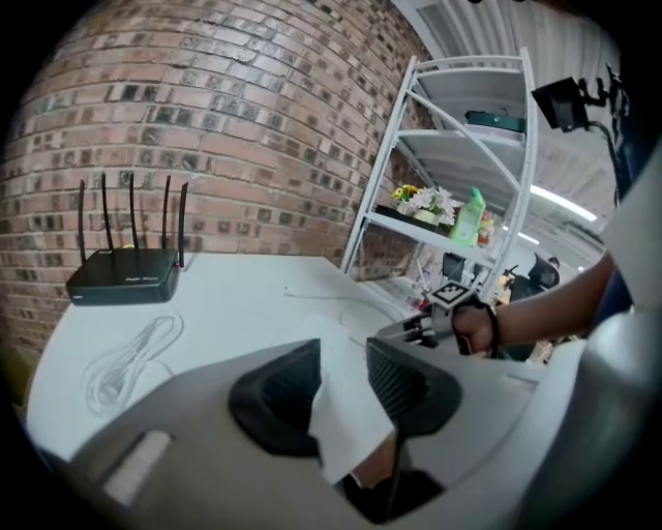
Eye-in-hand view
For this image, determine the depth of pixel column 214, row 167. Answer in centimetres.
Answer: 33.5 centimetres.
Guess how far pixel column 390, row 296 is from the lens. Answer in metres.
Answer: 0.913 metres.
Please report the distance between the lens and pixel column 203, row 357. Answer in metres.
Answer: 0.164 metres.
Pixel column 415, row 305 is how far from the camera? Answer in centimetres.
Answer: 85.9 centimetres.
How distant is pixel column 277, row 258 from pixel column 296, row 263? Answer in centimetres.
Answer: 7.4 centimetres.
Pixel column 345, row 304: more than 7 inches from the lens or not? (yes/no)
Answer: Yes.
